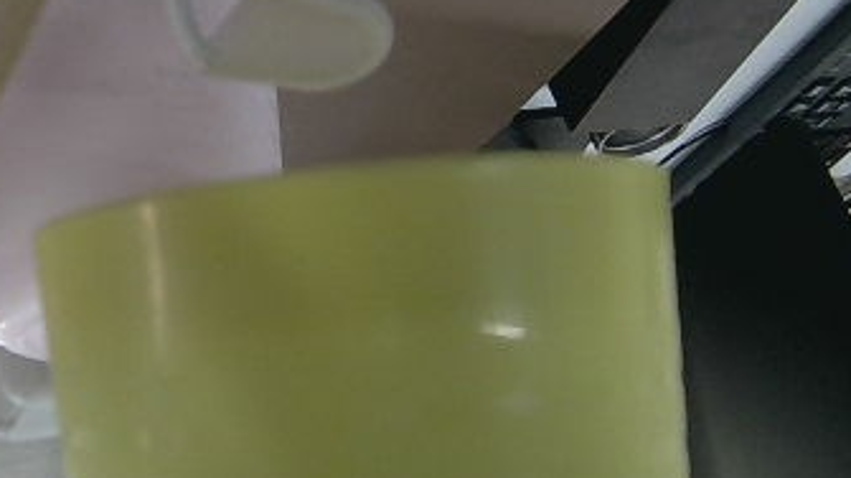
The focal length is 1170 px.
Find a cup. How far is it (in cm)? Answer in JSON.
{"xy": [372, 400], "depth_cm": 10.8}
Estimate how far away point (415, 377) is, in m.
0.108
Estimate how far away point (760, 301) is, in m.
0.535
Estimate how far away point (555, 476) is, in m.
0.111
